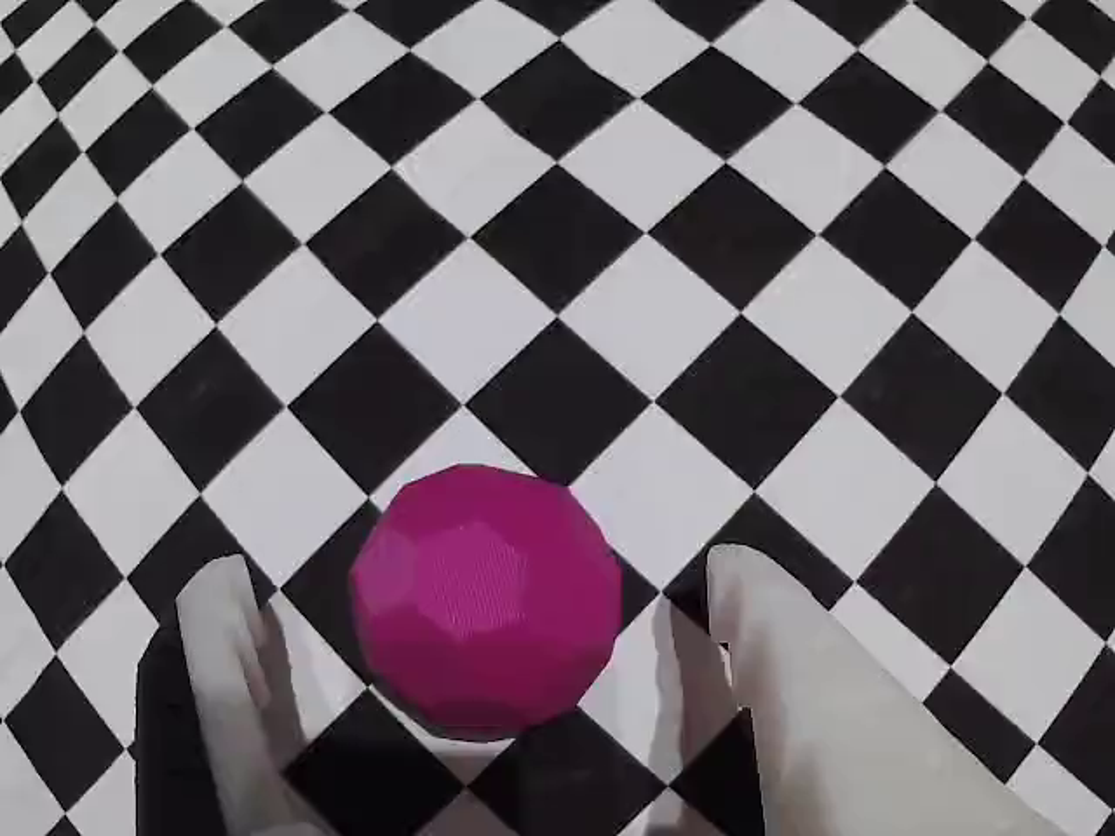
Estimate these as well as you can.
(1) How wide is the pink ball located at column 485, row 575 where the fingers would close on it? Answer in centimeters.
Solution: Approx. 3.2 centimeters.
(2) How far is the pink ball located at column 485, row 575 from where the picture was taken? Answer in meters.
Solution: Approx. 0.103 meters.
